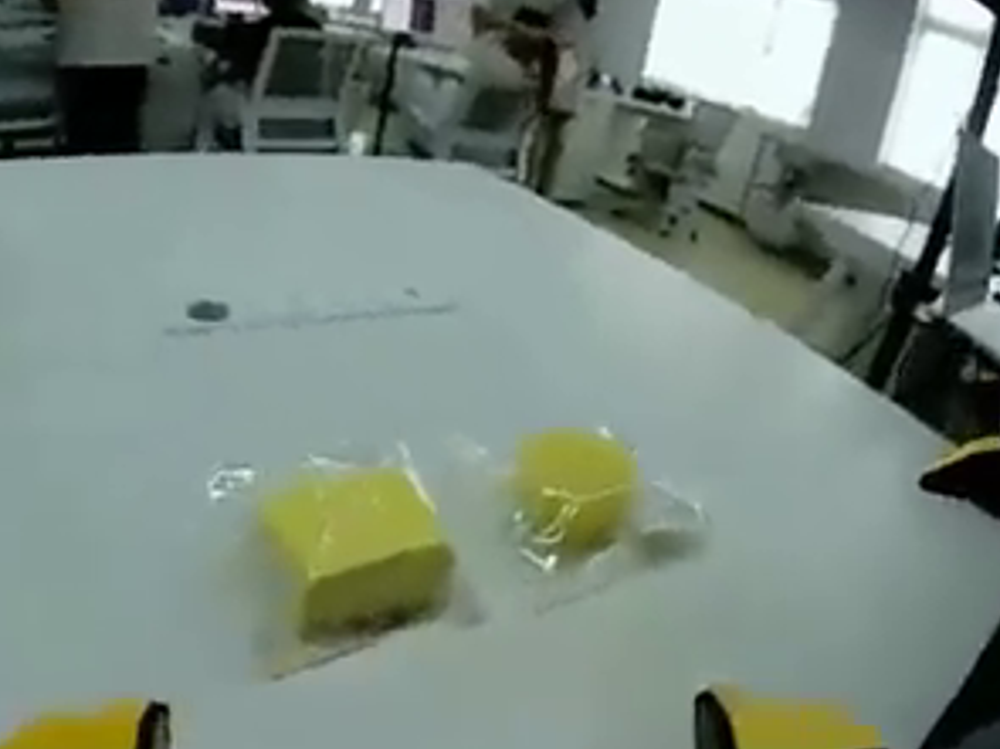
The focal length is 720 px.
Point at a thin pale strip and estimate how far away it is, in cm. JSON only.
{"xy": [330, 310], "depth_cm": 67.0}
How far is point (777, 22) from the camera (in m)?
4.508
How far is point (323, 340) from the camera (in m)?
0.614
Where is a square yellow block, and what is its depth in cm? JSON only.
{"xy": [354, 547], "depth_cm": 34.4}
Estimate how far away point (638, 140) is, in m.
4.611
